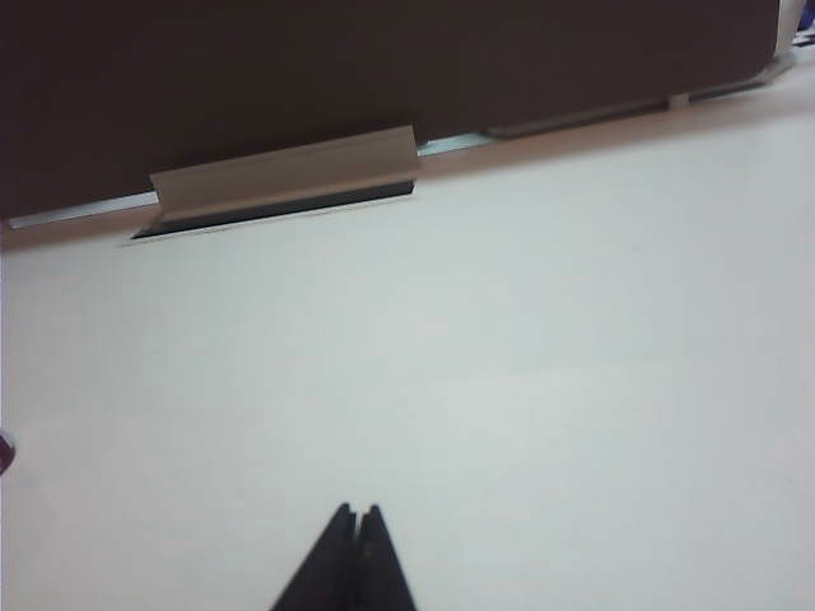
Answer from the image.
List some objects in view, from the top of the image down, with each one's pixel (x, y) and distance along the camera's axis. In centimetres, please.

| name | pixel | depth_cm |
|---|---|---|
| dark brown panel | [102, 97] | 75.1 |
| dark red object | [7, 447] | 39.4 |

